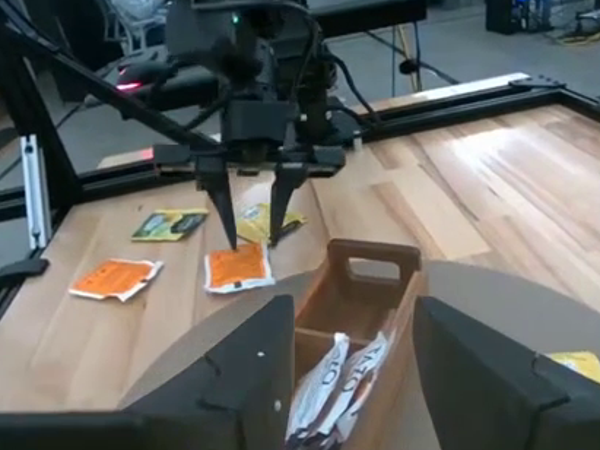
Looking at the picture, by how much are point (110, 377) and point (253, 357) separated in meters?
0.339

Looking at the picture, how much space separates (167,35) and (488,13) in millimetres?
5414

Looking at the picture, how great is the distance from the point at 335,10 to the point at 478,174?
22.71 inches

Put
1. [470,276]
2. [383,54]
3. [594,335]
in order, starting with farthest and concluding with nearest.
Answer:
1. [383,54]
2. [470,276]
3. [594,335]

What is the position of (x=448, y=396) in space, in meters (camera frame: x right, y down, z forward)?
(0.027, 0.031, 0.084)

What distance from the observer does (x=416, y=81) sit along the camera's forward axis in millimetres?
1332

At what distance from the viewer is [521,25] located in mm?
4672

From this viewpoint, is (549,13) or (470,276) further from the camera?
(549,13)

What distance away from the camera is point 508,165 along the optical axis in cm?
54.9

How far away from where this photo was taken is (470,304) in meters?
0.362

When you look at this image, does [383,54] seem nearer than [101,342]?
No

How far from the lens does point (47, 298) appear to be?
0.479 metres

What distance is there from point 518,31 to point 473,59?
0.990 m

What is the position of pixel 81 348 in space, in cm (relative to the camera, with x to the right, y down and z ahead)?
(-18.5, 10.5, 40.4)

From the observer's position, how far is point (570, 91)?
0.678 meters

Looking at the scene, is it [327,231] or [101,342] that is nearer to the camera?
[101,342]

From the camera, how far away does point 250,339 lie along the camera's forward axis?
7.9 cm

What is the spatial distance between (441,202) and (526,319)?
0.636ft

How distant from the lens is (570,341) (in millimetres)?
314

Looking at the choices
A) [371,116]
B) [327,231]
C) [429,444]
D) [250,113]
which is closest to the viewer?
[429,444]

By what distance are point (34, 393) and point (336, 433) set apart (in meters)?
0.269

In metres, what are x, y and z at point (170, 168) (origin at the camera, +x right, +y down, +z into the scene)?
(-0.122, -0.053, 0.451)

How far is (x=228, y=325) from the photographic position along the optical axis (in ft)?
1.292
